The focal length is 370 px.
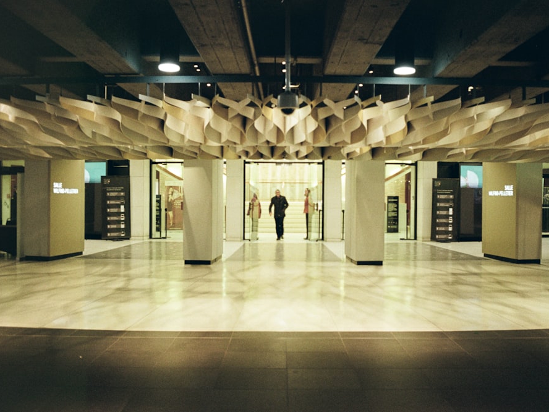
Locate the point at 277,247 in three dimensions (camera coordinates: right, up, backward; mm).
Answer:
(108, -1295, -11804)

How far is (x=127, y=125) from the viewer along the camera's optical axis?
5.26m

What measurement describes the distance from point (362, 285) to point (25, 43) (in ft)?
20.3

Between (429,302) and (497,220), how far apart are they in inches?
220

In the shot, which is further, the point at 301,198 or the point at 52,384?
the point at 301,198

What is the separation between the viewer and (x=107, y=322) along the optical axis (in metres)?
4.20

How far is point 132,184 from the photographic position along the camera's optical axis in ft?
46.9

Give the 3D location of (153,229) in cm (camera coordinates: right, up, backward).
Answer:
(-470, -93, -1459)

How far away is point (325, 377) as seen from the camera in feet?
9.47

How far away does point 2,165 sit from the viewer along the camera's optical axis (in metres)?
15.6

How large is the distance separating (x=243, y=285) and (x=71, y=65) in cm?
453

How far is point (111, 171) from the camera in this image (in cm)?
1473

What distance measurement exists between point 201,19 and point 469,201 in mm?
13550

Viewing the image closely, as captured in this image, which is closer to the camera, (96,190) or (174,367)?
(174,367)

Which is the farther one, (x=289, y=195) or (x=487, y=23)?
(x=289, y=195)

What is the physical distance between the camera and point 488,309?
480 centimetres

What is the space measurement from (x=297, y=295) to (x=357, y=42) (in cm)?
347

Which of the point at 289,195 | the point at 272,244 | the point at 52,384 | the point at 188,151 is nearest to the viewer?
the point at 52,384

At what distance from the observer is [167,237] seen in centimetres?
1459

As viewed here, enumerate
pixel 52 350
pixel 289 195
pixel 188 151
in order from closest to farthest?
pixel 52 350 → pixel 188 151 → pixel 289 195

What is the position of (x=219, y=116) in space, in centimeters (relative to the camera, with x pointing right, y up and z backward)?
(-73, 119, -500)

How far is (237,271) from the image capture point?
751 cm

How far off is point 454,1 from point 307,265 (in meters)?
5.56
